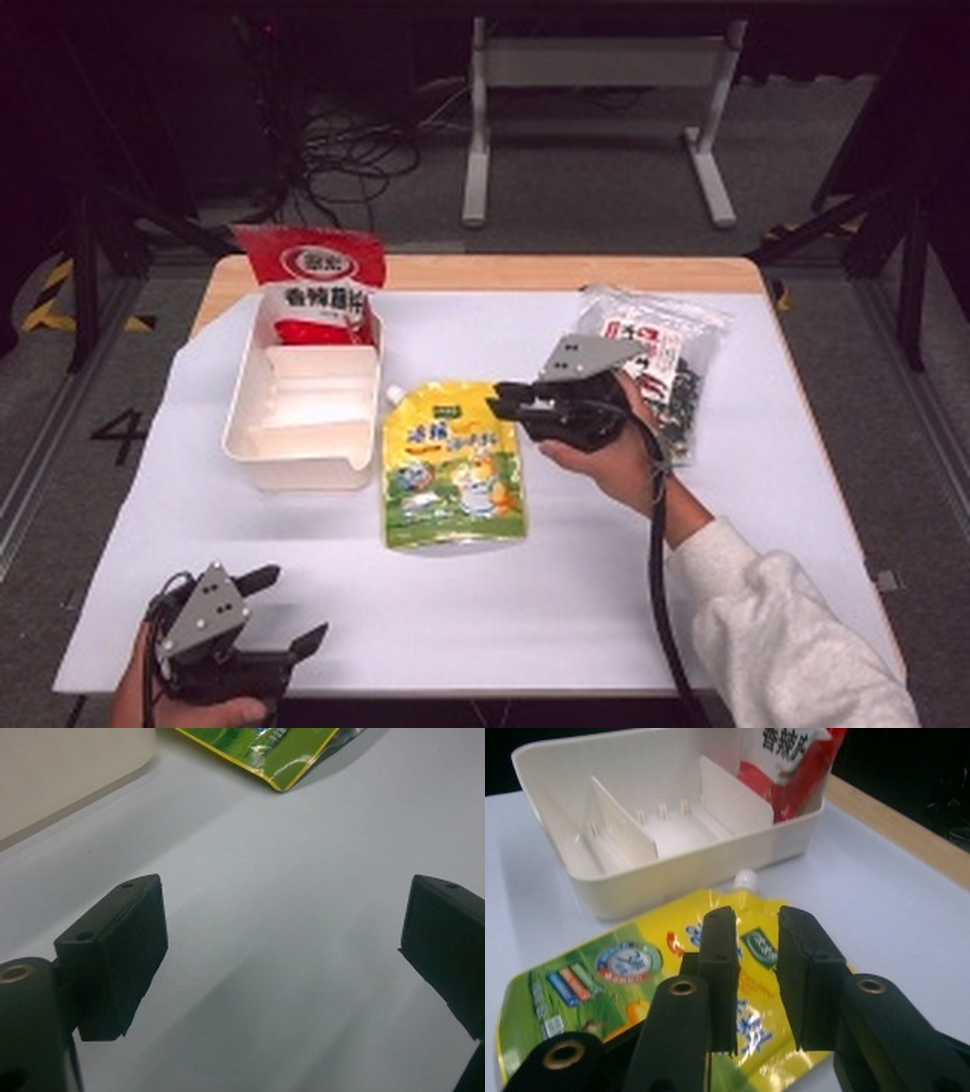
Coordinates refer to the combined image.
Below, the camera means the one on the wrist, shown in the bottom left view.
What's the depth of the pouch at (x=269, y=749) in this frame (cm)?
18.1 centimetres.
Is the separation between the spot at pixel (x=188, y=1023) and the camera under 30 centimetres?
Yes.
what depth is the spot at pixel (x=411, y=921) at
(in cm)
9.7 centimetres.
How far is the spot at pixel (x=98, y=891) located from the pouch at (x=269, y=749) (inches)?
4.5 inches.
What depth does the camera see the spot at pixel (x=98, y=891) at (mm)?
149 millimetres.
